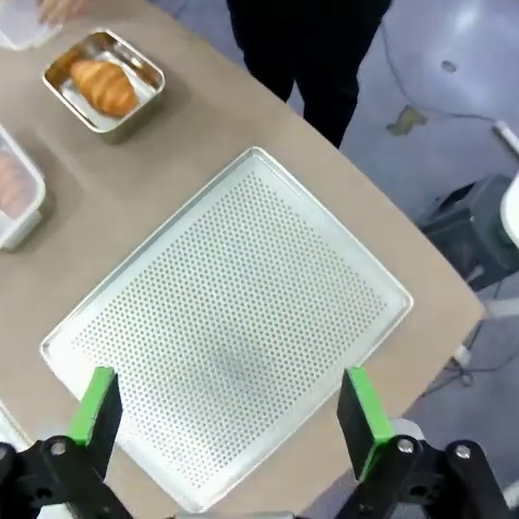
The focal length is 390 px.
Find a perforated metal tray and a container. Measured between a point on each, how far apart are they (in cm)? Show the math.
Perforated metal tray: pixel (230, 324), depth ~ 48.7 cm
Container: pixel (101, 43), depth ~ 53.0 cm
Offset across the image ~ 47.5 cm
Depth offset = 53.0 - 48.7 = 4.3 cm
Distance = sqrt(offset across the image**2 + depth offset**2) = sqrt(47.5**2 + 4.3**2) = 47.7 cm
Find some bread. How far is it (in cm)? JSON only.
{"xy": [103, 83], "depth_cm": 50.1}
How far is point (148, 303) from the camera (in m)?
0.493
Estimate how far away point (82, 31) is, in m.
0.572
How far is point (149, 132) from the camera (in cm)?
53.5
